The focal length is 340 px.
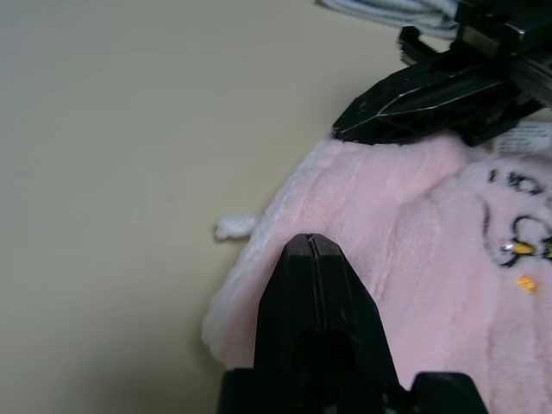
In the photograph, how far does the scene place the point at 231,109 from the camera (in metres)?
0.240

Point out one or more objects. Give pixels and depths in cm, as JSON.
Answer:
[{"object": "pink towel", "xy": [414, 241], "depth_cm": 12.7}]

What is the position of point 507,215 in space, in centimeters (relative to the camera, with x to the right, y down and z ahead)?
(9.8, 0.1, 14.3)

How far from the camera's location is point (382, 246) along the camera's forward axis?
0.417 feet

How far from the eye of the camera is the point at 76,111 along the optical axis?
8.96 inches

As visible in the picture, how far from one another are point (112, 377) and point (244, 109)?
181 mm

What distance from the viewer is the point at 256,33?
12.51 inches

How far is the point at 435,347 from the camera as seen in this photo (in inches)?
4.48

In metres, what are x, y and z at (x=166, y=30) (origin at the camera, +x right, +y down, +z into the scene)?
(-0.099, -0.167, 0.309)

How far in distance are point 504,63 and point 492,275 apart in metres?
0.092

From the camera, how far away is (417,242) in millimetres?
127

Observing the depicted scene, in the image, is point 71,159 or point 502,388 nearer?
point 502,388

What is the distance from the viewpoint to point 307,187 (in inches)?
5.50

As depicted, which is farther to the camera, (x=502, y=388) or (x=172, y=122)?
(x=172, y=122)

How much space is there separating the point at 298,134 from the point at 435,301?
0.465ft

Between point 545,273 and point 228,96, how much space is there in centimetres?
21.4

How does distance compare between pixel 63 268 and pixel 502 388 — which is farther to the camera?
pixel 63 268

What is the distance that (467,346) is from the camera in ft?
0.378
